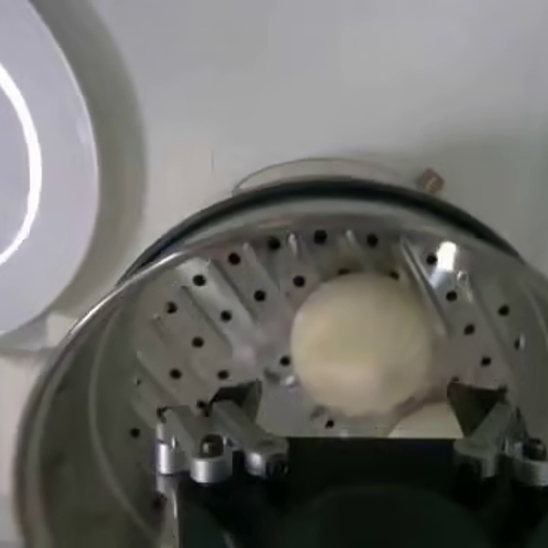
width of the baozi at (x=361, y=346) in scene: 0.074 metres
